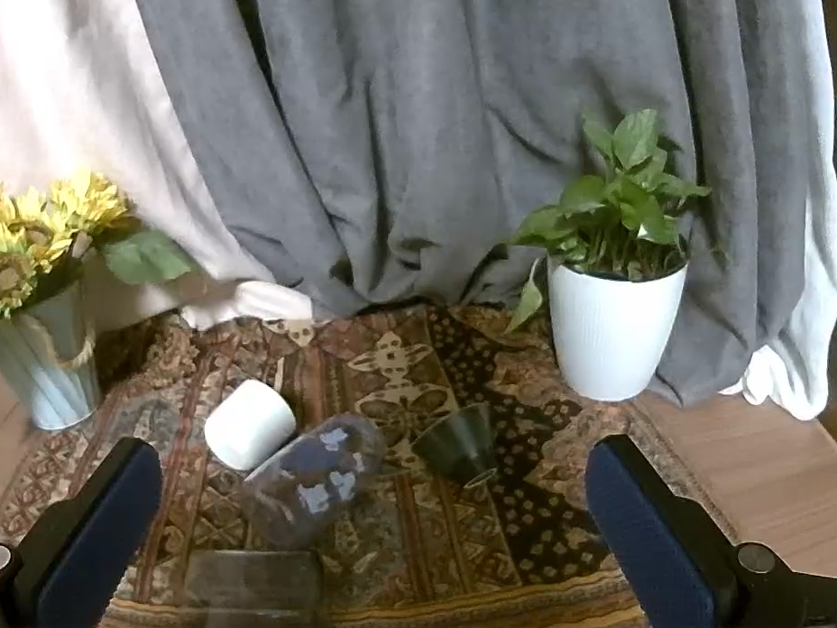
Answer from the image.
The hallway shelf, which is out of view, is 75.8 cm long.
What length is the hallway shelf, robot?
The hallway shelf is 75.8 cm long.
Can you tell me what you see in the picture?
Between two gripper fingers, a white cylindrical object, a clear container with pale butterfly-like shapes, a dark tapered cup and a clear rectangular container lie on a patterned rug, with yellow flowers on the left, a leafy potted plant on the right and grey and pale curtains behind.
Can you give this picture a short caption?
Houseplants and containers on a patterned rug
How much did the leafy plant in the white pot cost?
I can't tell the plant's price from a photo.
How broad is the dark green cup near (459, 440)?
around 64 millimetres
